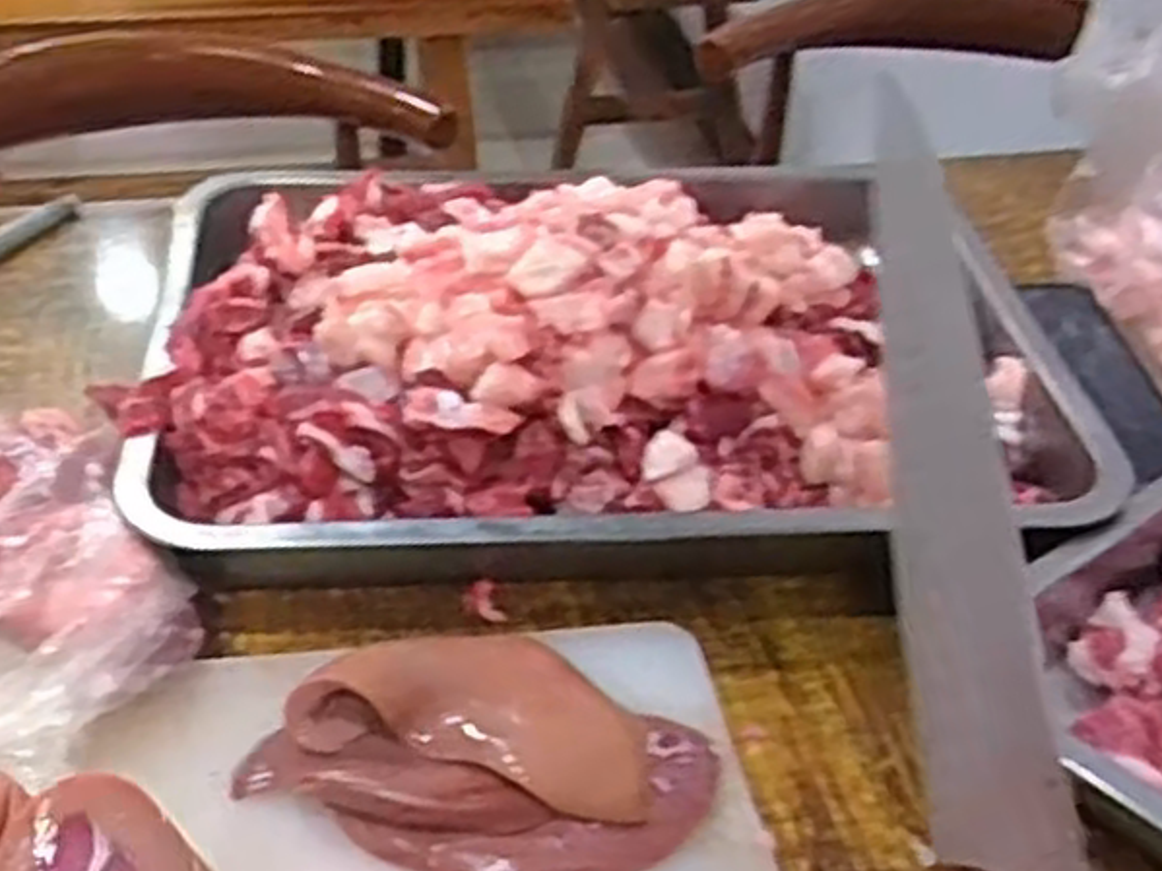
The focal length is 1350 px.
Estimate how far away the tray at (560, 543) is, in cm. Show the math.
Opposite edges: (118, 453), (1125, 453)
True span ≈ 42.6 cm
Apparent span = 1125 - 118 = 1007 px
Distance from the camera = focal length × true span / apparent span = 1350 × 42.6 / 1007 = 57.1 cm
